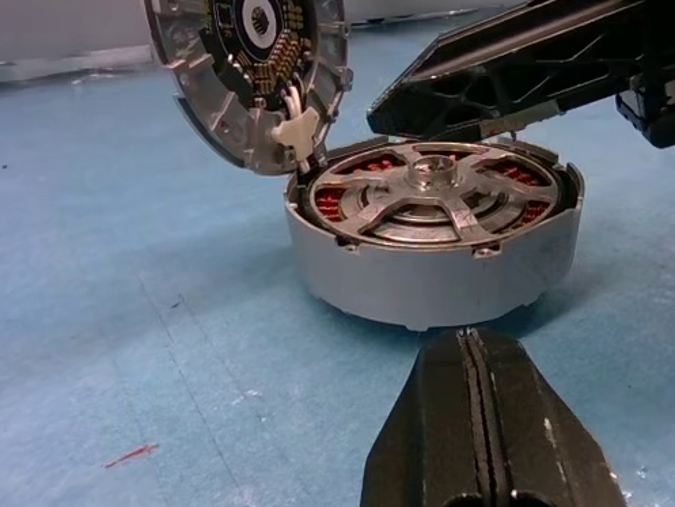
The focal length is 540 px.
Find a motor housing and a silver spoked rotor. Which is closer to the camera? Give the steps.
Motor housing: pixel (432, 250), depth ≈ 13.7 cm
Silver spoked rotor: pixel (438, 189), depth ≈ 16.6 cm
Comparison: 13.7 < 16.6
Closer to the camera: motor housing
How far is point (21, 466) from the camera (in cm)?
12.3
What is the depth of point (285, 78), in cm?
17.7
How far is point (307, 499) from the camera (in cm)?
11.6
